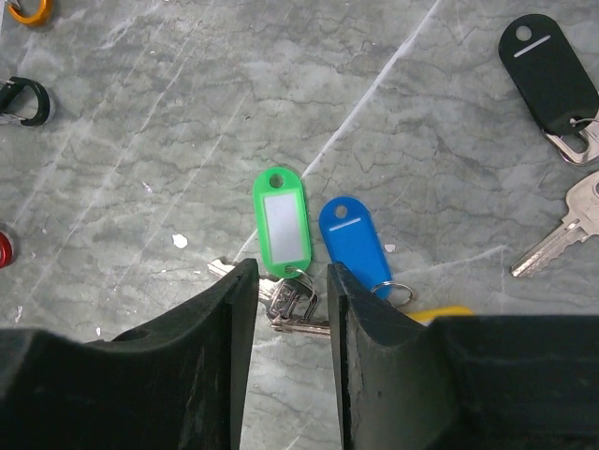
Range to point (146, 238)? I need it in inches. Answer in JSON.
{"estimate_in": 7}
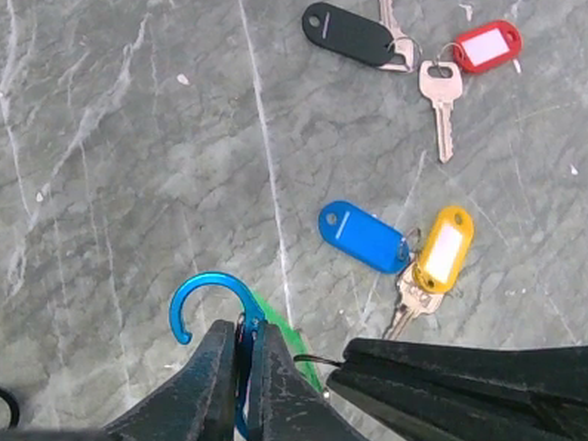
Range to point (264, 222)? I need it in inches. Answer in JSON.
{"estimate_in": 10}
